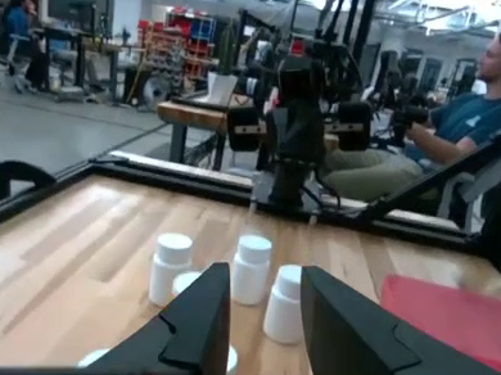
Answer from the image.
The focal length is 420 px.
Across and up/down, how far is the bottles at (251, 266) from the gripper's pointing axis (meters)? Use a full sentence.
To center the bottles at (251, 266) on the tool axis, the gripper moves 0.008 m right and 0.148 m down.
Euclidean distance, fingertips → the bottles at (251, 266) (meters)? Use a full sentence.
The separation between the fingertips and the bottles at (251, 266) measures 0.338 m.
